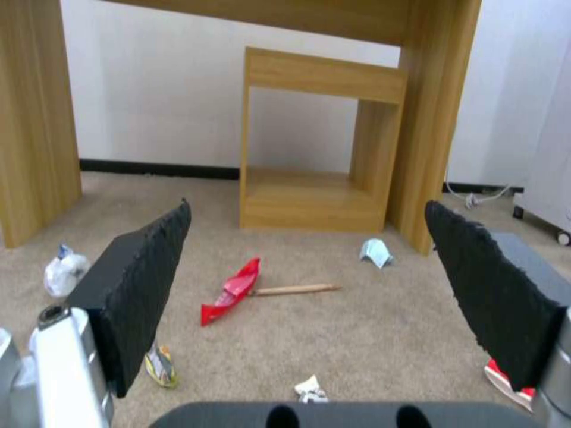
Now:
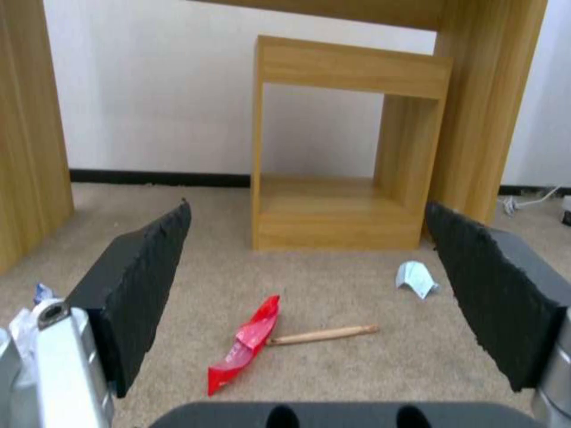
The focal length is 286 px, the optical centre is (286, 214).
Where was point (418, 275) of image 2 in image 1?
[377, 249]
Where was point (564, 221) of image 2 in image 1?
[514, 215]
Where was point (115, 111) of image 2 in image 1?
[118, 108]
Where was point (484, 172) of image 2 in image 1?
[433, 165]
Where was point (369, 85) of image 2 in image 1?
[339, 91]
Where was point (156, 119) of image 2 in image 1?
[155, 116]
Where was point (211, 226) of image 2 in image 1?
[204, 209]
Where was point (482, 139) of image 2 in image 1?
[431, 138]
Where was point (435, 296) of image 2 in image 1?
[391, 267]
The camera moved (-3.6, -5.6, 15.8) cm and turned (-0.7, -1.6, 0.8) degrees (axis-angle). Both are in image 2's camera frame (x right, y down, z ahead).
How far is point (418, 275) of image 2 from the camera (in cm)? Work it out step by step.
Match in image 1: (377, 249)
Lens distortion: small, but non-square pixels can throw off triangulation
Depth ≈ 80.8 cm
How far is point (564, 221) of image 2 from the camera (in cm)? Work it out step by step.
Match in image 1: (514, 215)
Lens distortion: small
Corrected for the turn = (514, 215) rotated by (0.7, 1.6, -0.8) degrees = (527, 208)
Parallax in x = 527 − 564 = -37 px
Pixels from centre = 527 − 286 = 241 px
Depth = (focal length × move right − pixels from centre × move ahead) / parallax = (286 × (-3.6) − 241 × 15.8) / (-37) = (-1029.6 − 3807.8) / (-37) = -4837.4 / (-37) = 130.7 cm
